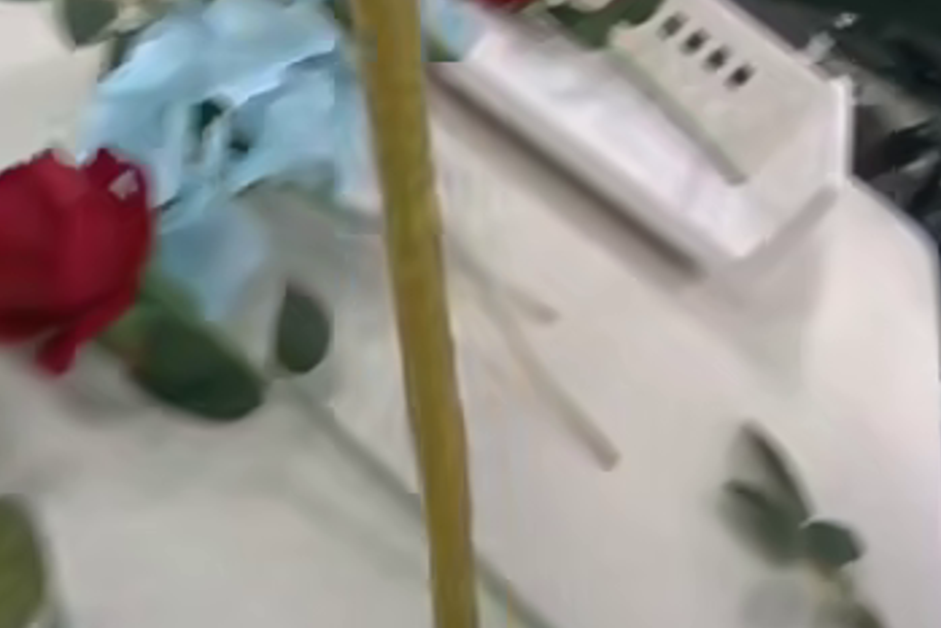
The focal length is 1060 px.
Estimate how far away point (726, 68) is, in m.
0.940
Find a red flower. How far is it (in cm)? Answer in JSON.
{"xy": [57, 254], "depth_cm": 38.1}
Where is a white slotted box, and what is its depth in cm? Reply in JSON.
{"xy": [761, 146], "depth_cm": 94.2}
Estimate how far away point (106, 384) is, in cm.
42.9
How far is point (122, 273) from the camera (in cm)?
39.0
